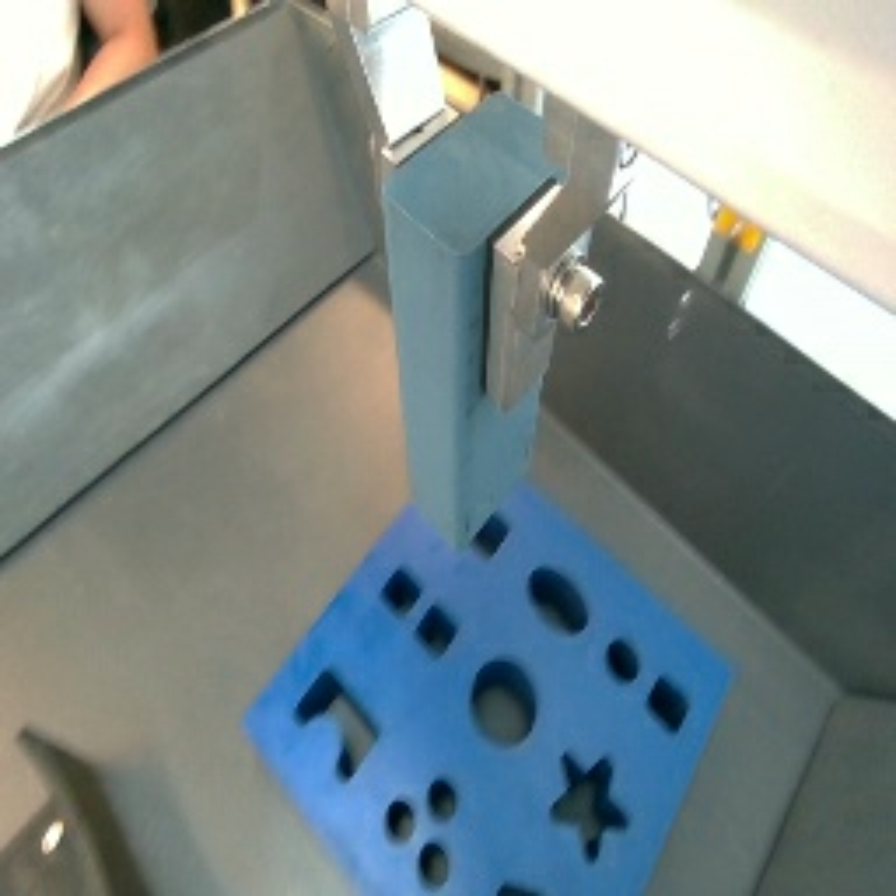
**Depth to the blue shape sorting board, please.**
About 383 millimetres.

